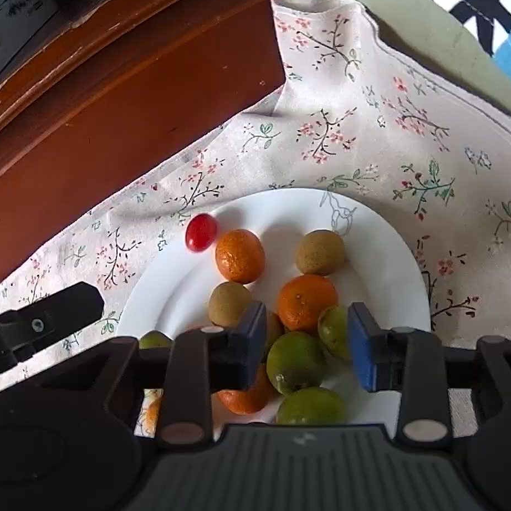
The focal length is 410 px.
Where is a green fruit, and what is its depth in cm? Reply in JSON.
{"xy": [295, 362], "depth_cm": 19.1}
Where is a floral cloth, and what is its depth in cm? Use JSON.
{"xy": [503, 197], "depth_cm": 19.3}
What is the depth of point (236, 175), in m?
0.336
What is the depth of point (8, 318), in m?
0.118
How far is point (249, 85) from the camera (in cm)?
34.6
